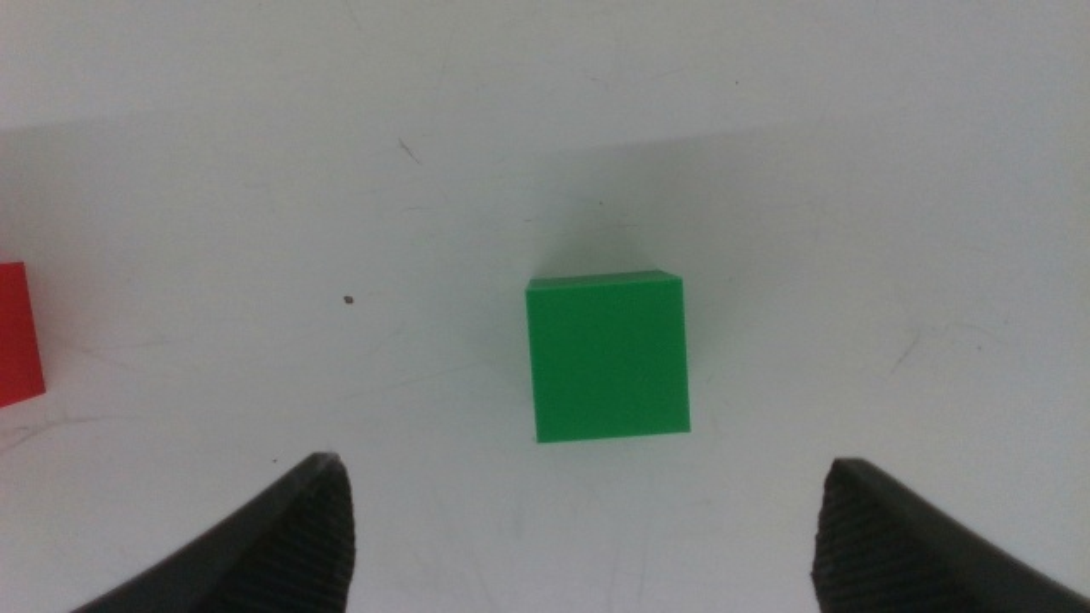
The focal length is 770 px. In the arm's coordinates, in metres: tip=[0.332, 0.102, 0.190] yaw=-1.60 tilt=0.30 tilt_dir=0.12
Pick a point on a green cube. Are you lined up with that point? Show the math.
Green cube: at (607, 317)
Where the gripper would land: (585, 386)
Error right in the picture ≈ 0.006 m
Error up in the picture ≈ 0.022 m
Picture right, in the arm's axes = (cos(yaw), sin(yaw)) = (cos(-1.60), sin(-1.60)) = (-0.029, -1.000)
Picture up, in the arm's axes = (-sin(yaw), cos(yaw)) = (1.000, -0.029)
Move = error right × picture right + error up × picture up = 0.006 × (-0.029, -1.000) + 0.022 × (1.000, -0.029) = (0.022, -0.007) m
Goal = tip + move = (0.332, 0.102) + (0.022, -0.007) = (0.354, 0.095) m
Length of the move = √(0.022² + (-0.007)²) = 0.023 m
Lined up (within 0.02 m)? 0.023 ≥ 0.02, so no
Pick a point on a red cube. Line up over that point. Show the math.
Red cube: at (21, 363)
Where the gripper would land: (585, 386)
Error right in the picture ≈ -0.205 m
Error up in the picture ≈ 0.001 m
Picture right, in the arm's axes = (cos(yaw), sin(yaw)) = (cos(-1.60), sin(-1.60)) = (-0.029, -1.000)
Picture up, in the arm's axes = (-sin(yaw), cos(yaw)) = (1.000, -0.029)
Move = error right × picture right + error up × picture up = -0.205 × (-0.029, -1.000) + 0.001 × (1.000, -0.029) = (0.007, 0.205) m
Goal = tip + move = (0.332, 0.102) + (0.007, 0.205) = (0.339, 0.307) m
Length of the move = √(0.007² + 0.205²) = 0.205 m
Lined up already (within 0.02 m)? 0.205 ≥ 0.02, so no
